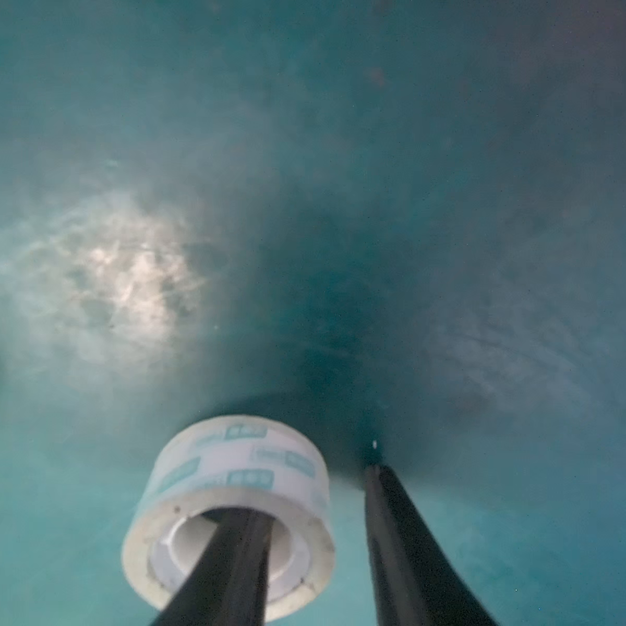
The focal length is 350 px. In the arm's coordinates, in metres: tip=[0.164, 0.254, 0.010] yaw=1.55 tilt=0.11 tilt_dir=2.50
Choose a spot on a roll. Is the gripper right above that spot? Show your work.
Roll: pixel (248, 461)
Going straight down, the gripper lands at: (312, 503)
Error right in the image ~ -0.016 m
Error up in the image ~ 0.025 m
Image right, in the arm's axes = (cos(yaw), sin(yaw)) = (cos(1.55), sin(1.55)) = (0.021, 1.000)
Image up, in the arm's axes = (-sin(yaw), cos(yaw)) = (-1.000, 0.021)
Move = error right * image right + error up * image up = -0.016 * (0.021, 1.000) + 0.025 * (-1.000, 0.021) = (-0.025, -0.015) m
Target = tip + move = (0.164, 0.254) + (-0.025, -0.015) = (0.139, 0.239) m
Distance to move = sqrt((-0.025)**2 + (-0.015)**2) = 0.029 m
Lined up (within 0.02 m)? 0.029 >= 0.02, so no
